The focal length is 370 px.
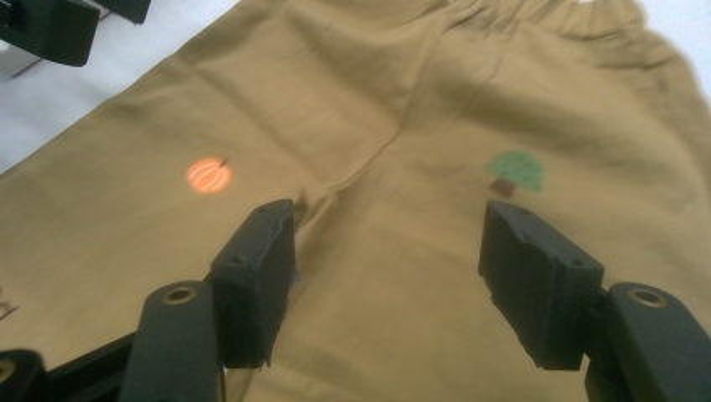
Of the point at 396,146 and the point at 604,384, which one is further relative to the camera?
the point at 396,146

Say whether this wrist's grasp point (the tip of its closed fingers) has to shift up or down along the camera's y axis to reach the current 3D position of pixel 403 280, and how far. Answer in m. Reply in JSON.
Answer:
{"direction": "down", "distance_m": 0.033}

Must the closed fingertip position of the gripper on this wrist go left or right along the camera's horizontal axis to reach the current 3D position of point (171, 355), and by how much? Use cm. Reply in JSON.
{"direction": "left", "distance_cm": 3.4}

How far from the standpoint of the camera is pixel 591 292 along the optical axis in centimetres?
6.8

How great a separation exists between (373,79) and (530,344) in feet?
0.641

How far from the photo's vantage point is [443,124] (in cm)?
21.5

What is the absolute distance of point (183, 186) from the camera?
0.213m

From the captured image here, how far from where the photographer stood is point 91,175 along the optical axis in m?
0.222

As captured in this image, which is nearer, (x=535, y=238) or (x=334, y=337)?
(x=535, y=238)

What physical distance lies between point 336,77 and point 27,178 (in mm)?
204

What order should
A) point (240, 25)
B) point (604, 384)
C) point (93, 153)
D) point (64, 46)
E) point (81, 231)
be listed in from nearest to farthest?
1. point (604, 384)
2. point (64, 46)
3. point (81, 231)
4. point (93, 153)
5. point (240, 25)

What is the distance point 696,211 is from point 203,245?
256 mm

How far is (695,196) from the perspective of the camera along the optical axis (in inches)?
7.45

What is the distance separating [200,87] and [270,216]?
20.4 centimetres

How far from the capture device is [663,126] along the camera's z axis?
215 mm

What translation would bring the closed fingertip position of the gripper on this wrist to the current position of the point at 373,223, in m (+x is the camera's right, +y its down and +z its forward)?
(0.001, 0.006, 0.084)

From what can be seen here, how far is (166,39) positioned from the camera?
283mm

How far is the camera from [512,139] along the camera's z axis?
0.655ft

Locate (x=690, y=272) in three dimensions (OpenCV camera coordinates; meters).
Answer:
(0.151, 0.032, 0.163)

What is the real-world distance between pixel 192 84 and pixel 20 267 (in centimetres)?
14.7

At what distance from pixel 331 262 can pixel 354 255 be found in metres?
0.012

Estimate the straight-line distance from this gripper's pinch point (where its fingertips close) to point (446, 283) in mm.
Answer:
79

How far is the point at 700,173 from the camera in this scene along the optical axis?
7.79 inches

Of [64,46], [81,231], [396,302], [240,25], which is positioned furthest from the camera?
[240,25]

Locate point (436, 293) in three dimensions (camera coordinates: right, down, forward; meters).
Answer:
(0.039, 0.044, 0.173)

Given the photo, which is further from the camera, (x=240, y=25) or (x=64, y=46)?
(x=240, y=25)

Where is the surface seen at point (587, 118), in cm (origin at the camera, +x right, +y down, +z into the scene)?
(13.0, -4.6, 20.2)
